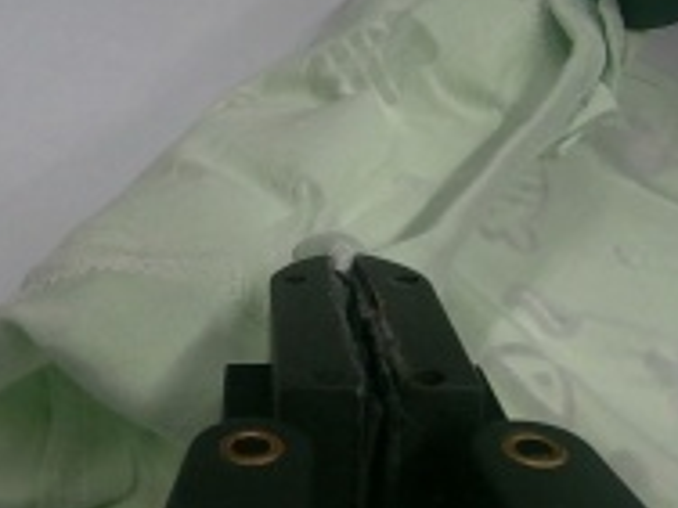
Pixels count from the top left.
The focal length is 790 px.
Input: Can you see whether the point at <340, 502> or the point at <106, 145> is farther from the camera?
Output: The point at <106, 145>.
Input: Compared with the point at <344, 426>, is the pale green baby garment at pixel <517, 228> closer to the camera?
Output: No.
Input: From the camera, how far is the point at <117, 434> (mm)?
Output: Approx. 123 mm.
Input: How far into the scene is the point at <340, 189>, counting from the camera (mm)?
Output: Approx. 151 mm.
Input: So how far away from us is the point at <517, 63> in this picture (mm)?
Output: Approx. 177 mm.
